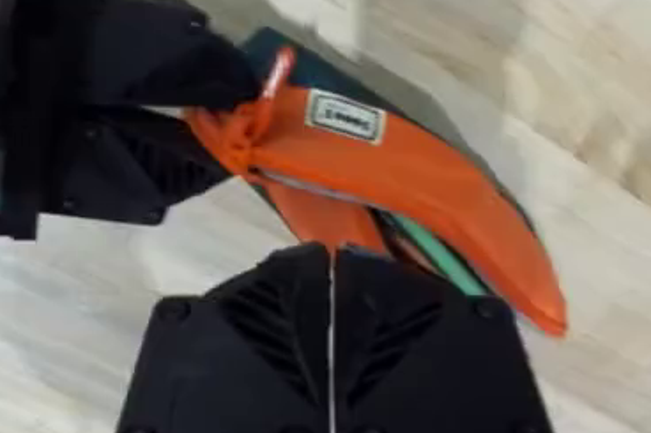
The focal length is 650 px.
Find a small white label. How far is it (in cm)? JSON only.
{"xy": [340, 115], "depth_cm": 29.5}
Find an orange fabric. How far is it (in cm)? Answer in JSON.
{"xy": [407, 174], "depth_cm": 29.6}
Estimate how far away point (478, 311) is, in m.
0.162
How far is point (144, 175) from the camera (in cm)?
25.5
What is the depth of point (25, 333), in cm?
42.1
